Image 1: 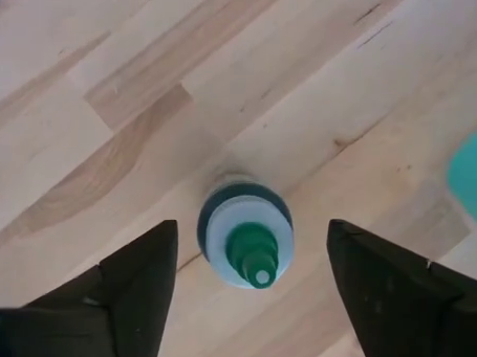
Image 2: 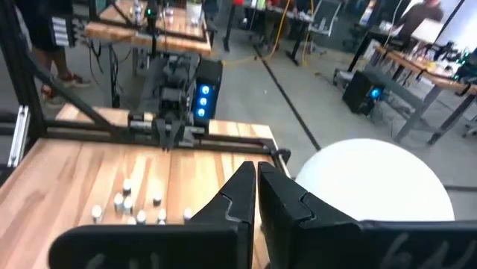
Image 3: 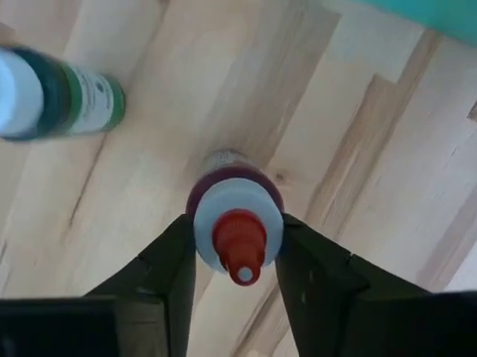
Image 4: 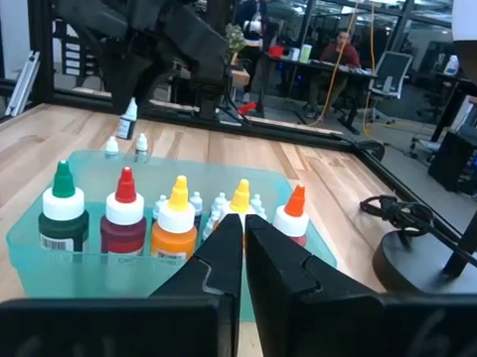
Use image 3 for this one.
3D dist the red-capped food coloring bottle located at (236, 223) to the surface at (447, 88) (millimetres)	162
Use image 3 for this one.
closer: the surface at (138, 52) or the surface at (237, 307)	surface at (138, 52)
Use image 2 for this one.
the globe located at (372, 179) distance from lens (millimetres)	305
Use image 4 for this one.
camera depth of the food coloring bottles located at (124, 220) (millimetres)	219
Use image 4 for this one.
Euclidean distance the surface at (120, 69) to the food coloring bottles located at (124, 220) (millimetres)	179
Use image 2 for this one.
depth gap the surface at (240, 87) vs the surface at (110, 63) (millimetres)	1610
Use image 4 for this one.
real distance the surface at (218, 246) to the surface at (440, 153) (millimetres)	3485
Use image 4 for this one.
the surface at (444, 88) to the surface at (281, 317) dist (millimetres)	4704
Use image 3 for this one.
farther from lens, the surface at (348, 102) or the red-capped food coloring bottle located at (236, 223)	surface at (348, 102)
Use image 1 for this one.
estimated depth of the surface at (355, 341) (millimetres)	207
